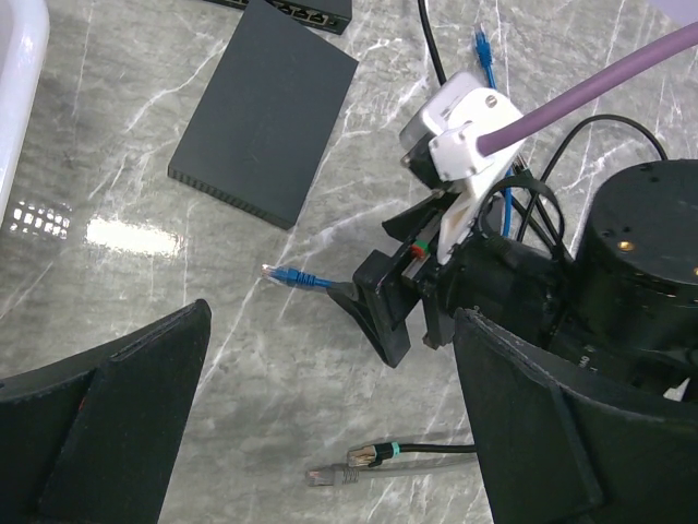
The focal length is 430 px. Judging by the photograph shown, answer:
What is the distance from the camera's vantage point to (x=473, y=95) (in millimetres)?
185

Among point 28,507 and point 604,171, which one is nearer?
point 28,507

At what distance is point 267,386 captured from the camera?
333 mm

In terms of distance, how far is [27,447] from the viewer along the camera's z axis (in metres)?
0.066

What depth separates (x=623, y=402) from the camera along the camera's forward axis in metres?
0.071

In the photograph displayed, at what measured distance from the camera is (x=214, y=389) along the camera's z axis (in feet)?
1.040

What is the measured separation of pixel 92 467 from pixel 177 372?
0.131ft

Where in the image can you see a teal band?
(395,449)

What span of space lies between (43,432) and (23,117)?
0.624ft

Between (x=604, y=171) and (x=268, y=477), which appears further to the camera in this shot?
(x=604, y=171)

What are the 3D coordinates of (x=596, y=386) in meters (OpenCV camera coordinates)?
(0.048, 0.023, 0.081)

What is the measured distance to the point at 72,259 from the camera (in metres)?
0.288

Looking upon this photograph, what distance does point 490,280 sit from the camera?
8.73 inches

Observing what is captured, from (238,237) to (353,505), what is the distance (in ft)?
0.789

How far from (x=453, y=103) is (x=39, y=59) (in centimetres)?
19.8

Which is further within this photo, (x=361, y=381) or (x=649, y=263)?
(x=361, y=381)

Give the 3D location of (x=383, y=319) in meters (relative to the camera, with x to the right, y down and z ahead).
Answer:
(0.020, 0.030, 0.233)

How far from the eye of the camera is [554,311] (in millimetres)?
205
